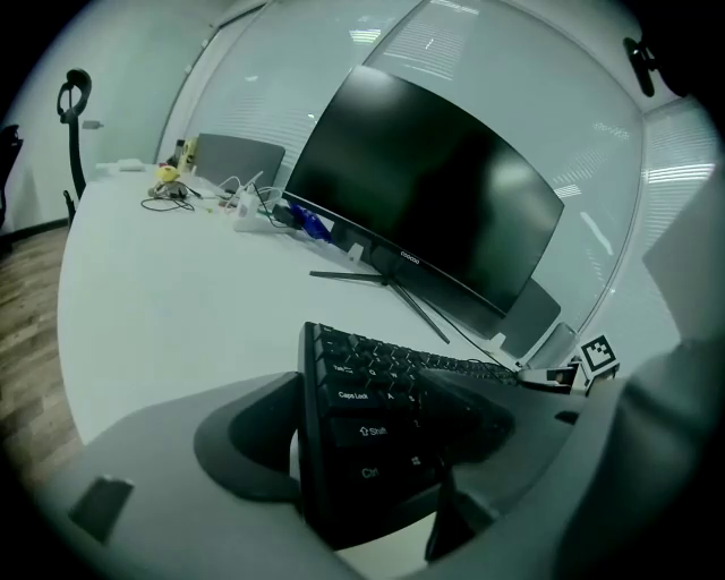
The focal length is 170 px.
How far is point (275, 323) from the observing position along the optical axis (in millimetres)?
190

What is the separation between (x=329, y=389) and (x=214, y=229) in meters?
0.405

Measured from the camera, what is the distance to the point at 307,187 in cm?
31.1

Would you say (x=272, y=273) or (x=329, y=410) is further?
(x=272, y=273)

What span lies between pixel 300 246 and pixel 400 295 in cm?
29.1

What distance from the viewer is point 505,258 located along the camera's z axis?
323 mm

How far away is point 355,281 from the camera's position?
0.394 meters

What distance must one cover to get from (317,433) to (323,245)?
0.521 meters

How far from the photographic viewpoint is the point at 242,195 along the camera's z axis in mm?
304

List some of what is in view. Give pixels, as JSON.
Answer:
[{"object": "keyboard", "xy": [368, 425]}]

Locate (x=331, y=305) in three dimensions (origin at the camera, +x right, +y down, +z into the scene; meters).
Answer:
(-0.050, 0.026, 0.276)

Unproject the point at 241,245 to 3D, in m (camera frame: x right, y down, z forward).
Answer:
(-0.239, -0.088, 0.294)

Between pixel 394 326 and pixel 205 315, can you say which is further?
pixel 394 326

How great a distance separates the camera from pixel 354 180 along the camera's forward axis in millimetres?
302

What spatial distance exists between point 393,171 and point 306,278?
0.266m

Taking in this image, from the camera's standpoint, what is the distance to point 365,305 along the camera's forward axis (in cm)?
32.6

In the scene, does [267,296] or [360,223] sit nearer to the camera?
[267,296]

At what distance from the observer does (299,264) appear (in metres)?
0.340
